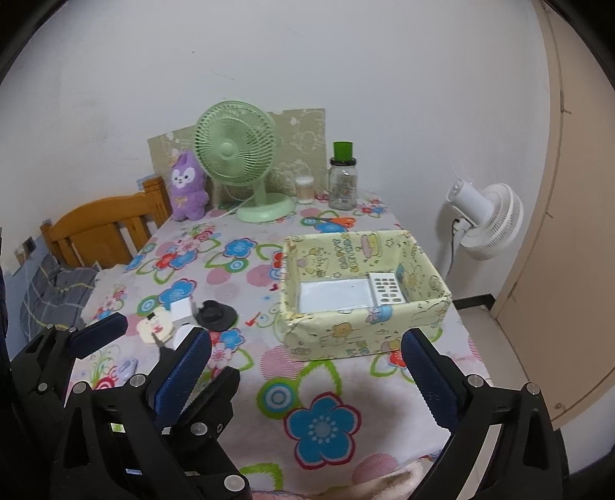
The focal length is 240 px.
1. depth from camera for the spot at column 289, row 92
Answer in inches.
21.8
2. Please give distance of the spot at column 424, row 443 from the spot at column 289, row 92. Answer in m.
0.808
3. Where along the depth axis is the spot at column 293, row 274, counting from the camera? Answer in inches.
13.4
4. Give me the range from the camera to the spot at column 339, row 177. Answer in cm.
58.7
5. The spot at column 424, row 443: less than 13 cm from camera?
no
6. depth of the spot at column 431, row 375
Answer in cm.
7.6
